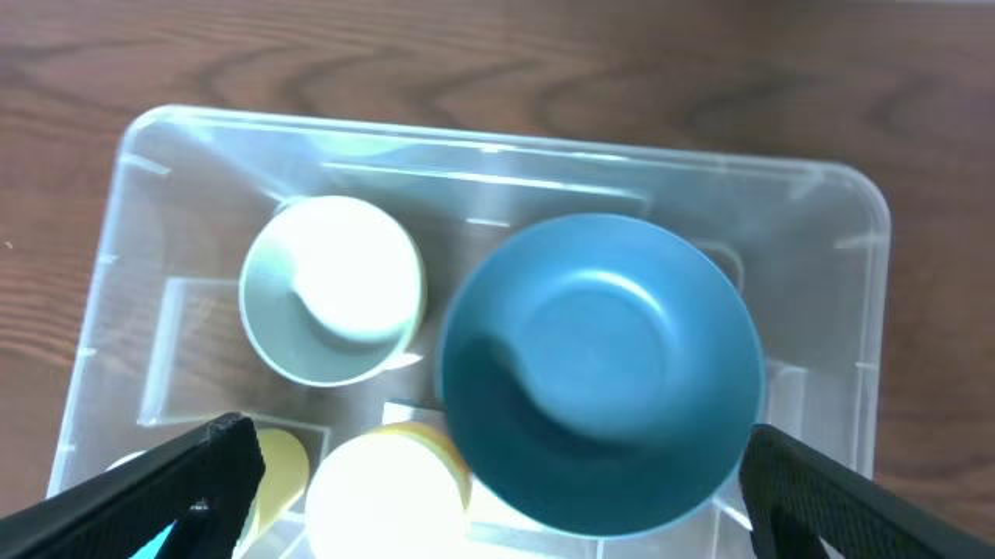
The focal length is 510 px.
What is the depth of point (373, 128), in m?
0.259
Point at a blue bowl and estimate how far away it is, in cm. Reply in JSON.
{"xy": [602, 357], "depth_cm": 32.8}
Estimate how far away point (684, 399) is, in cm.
30.0
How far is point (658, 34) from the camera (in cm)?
38.7
